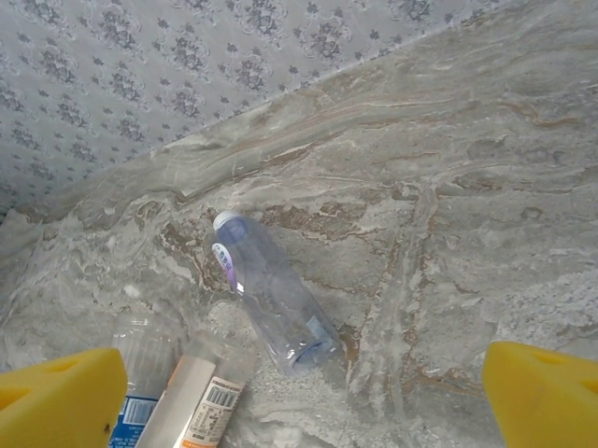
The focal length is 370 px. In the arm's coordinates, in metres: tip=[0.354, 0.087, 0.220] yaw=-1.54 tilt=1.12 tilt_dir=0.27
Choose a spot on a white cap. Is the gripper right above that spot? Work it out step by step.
White cap: pixel (224, 218)
Where the gripper would land: (440, 433)
Error right in the image ≈ -0.162 m
Error up in the image ≈ 0.201 m
Image right, in the arm's axes = (cos(yaw), sin(yaw)) = (cos(-1.54), sin(-1.54)) = (0.031, -1.000)
Image up, in the arm's axes = (-sin(yaw), cos(yaw)) = (1.000, 0.031)
Move = error right * image right + error up * image up = -0.162 * (0.031, -1.000) + 0.201 * (1.000, 0.031) = (0.196, 0.168) m
Target = tip + move = (0.354, 0.087) + (0.196, 0.168) = (0.550, 0.255) m
Length of the move = sqrt(0.196^2 + 0.168^2) = 0.258 m
Lined up (within 0.02 m)? 0.258 >= 0.02, so no
